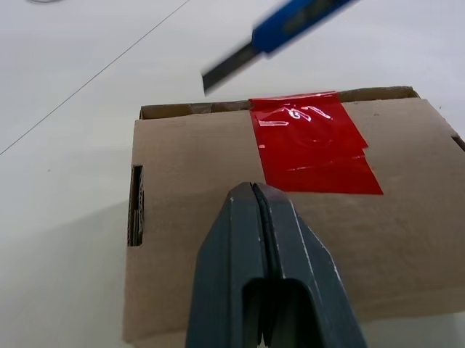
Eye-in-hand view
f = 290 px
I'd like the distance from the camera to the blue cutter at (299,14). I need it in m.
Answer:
approximately 0.117 metres
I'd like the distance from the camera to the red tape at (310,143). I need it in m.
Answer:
approximately 0.122 metres
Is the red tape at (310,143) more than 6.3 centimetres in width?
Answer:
nope
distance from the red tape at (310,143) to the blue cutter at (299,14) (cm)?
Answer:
approximately 5.3 centimetres
